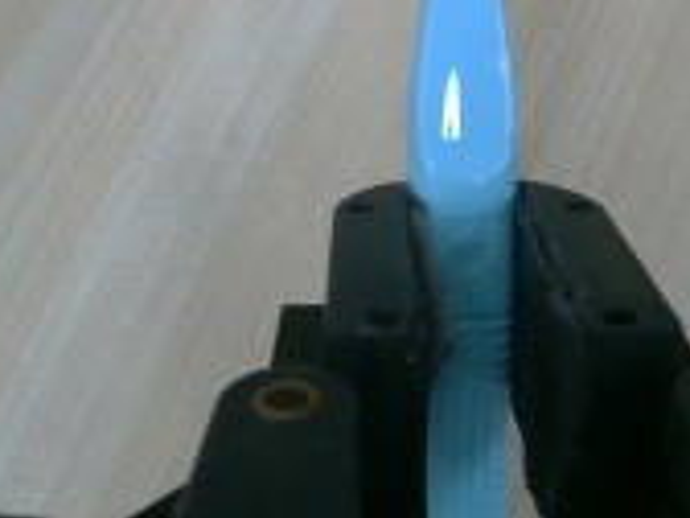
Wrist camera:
> Compute the depth of the surface at (457, 92) in camera coordinates. Report lengths in m. Use a full sentence.
Seen from the camera, the surface at (457, 92) lies at a depth of 0.084 m.
> Can you tell how far the surface at (577, 100) is from the camera, in m? Use a full sentence.
The camera sees the surface at (577, 100) at a depth of 0.155 m.
> Which of the two, the surface at (449, 63) or the surface at (96, 174), is further from the camera? Use a full sentence.
Depth comparison of the surface at (449, 63) and the surface at (96, 174): the farther is the surface at (96, 174).
